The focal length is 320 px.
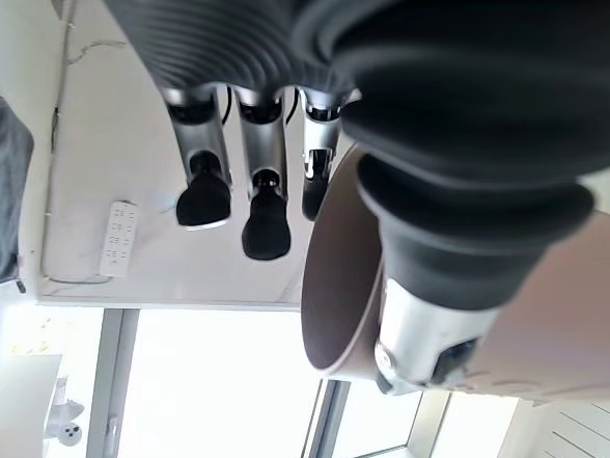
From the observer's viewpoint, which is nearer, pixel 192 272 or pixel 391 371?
pixel 391 371

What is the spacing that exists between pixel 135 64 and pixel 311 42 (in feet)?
3.269

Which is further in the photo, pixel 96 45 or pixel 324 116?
pixel 96 45

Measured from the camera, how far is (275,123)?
0.406 feet

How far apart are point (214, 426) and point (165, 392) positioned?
1.153ft

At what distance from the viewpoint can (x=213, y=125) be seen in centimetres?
11.7

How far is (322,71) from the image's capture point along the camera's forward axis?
3.09 inches

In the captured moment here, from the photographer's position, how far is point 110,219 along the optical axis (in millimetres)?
887

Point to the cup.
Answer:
(341, 288)

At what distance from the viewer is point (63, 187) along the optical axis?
0.838 metres

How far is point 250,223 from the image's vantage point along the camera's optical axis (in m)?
0.124

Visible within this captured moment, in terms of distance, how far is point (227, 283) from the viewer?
108.1cm

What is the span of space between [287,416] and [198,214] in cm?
204.1

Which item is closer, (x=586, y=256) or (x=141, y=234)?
(x=586, y=256)

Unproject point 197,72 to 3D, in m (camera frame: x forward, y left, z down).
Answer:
(0.085, 0.027, -0.040)

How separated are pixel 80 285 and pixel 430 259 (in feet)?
3.472

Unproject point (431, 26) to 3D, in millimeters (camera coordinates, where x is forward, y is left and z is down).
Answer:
(48, -18, -29)

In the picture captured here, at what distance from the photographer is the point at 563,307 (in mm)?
108
